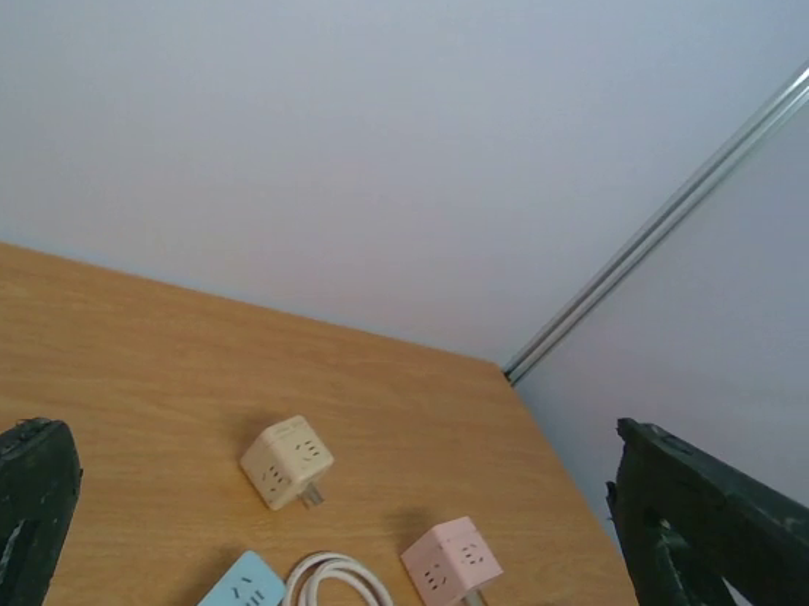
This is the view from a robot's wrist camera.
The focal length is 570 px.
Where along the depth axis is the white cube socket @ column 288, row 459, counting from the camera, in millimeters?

About 505 mm

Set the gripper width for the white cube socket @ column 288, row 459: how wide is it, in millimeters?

About 71 mm

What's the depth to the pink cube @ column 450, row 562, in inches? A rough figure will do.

About 20 in

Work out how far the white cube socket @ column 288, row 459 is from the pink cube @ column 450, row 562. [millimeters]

About 176 mm

